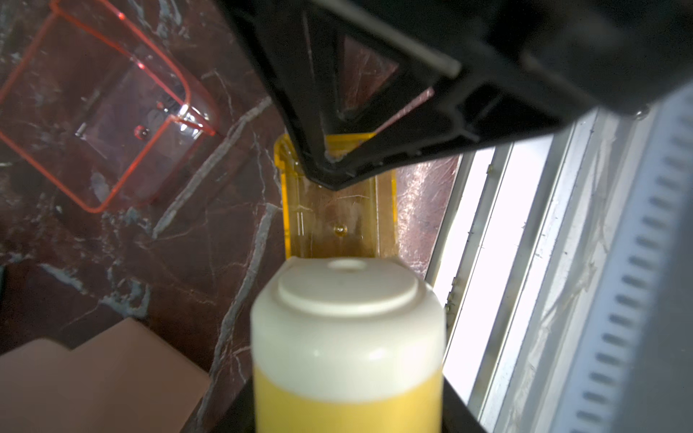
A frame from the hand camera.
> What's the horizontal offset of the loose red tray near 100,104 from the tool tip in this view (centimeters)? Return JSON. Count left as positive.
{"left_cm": 11.8}
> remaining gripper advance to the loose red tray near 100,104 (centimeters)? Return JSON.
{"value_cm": 6.5}
